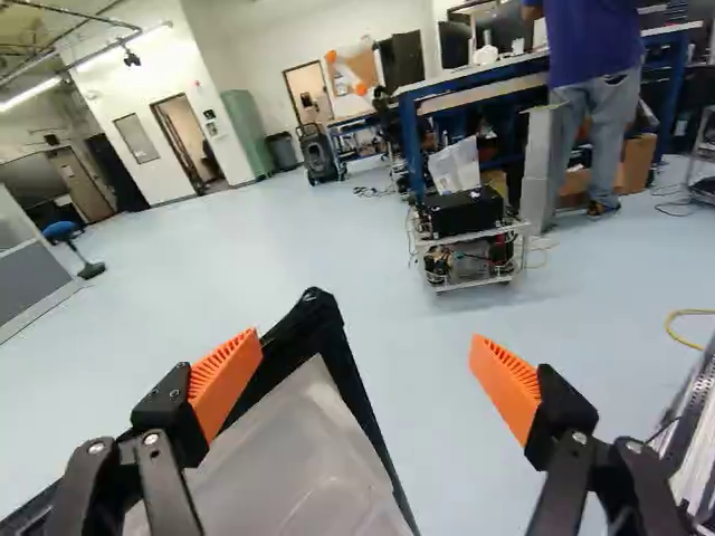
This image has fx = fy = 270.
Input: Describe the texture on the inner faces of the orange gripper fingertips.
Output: parallel ridges
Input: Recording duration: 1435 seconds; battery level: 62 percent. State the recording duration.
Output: The recording duration is 1435 seconds.
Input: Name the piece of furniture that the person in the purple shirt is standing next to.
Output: a blue-framed workbench
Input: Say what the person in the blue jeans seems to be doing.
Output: standing at a workbench
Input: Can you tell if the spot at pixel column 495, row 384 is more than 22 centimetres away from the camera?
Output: no
